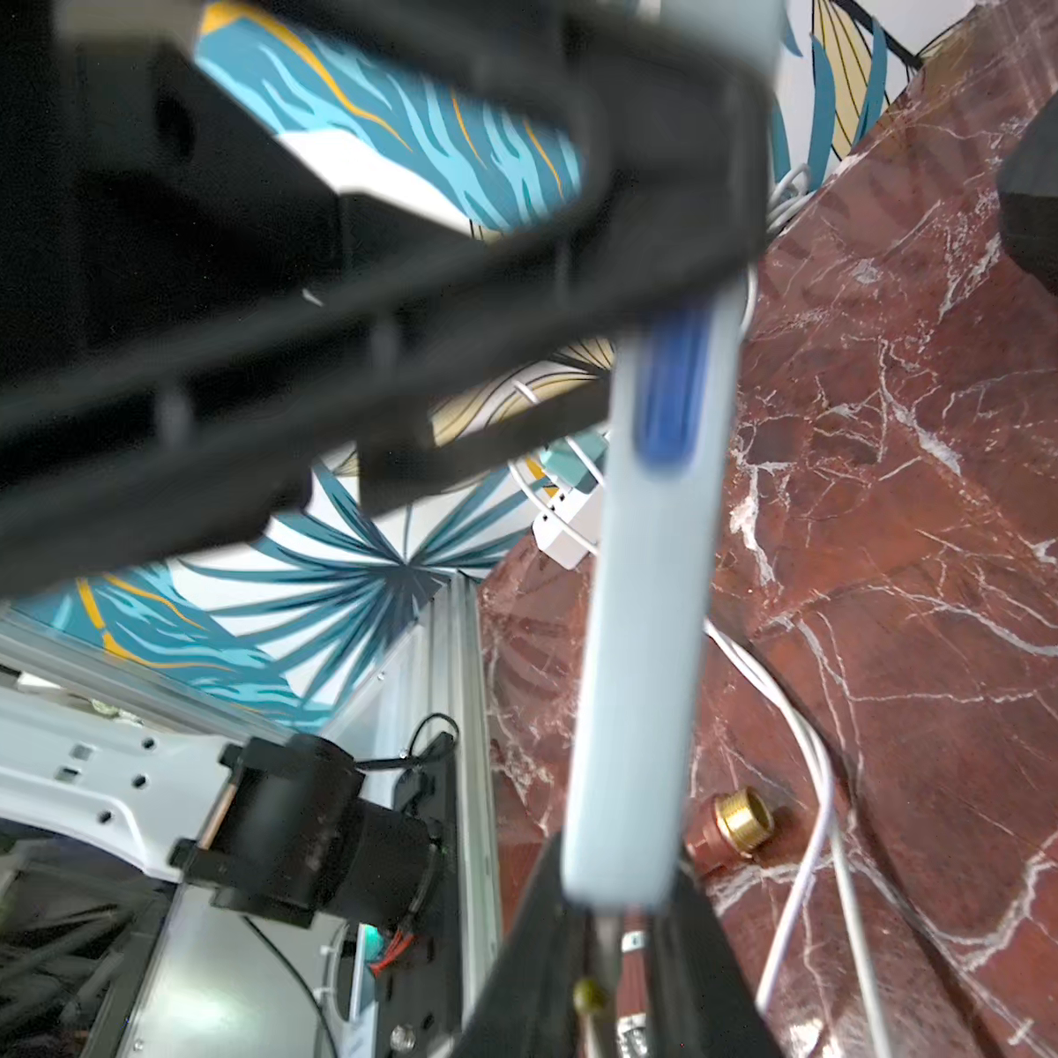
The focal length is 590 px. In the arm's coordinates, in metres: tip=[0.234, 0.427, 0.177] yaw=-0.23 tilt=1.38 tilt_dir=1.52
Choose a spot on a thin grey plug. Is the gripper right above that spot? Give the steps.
Thin grey plug: pixel (606, 943)
Spot straight below the gripper: (990, 1040)
Gap right in the picture ≈ 0.012 m (as if seen from straight overhead; perspective puts the point's pixel left of the landing spot)
Gap up in the picture ≈ -0.016 m (as if seen from straight overhead; perspective puts the point's pixel above the landing spot)
Picture right, in the arm's axes = (cos(yaw), sin(yaw)) = (cos(-0.23), sin(-0.23)) = (0.974, -0.228)
Picture up, in the arm's axes = (-sin(yaw), cos(yaw)) = (0.228, 0.974)
Move = gap right × picture right + gap up × picture up = 0.012 × (0.974, -0.228) + (-0.016) × (0.228, 0.974) = (0.008, -0.018) m
New position = tip + move = (0.234, 0.427) + (0.008, -0.018) = (0.242, 0.409) m
Distance to move = √(0.008² + (-0.018)²) = 0.01970 m
Lined up (within 0.02 m)? 0.01970 < 0.02, so yes
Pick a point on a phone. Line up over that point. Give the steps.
Phone: pixel (648, 595)
Spot straight below the gripper: (990, 1040)
Gap right in the picture ≈ 0.044 m (as if seen from straight overhead; perspective puts the point's pixel left of the landing spot)
Gap up in the picture ≈ -0.002 m
Picture right, in the arm's axes = (cos(yaw), sin(yaw)) = (cos(-0.23), sin(-0.23)) = (0.974, -0.228)
Picture up, in the arm's axes = (-sin(yaw), cos(yaw)) = (0.228, 0.974)
Move = gap right × picture right + gap up × picture up = 0.044 × (0.974, -0.228) + (-0.002) × (0.228, 0.974) = (0.042, -0.012) m
New position = tip + move = (0.234, 0.427) + (0.042, -0.012) = (0.276, 0.415) m
Distance to move = √(0.042² + (-0.012)²) = 0.044 m
Already lined up (within 0.02 m)? 0.044 ≥ 0.02, so no
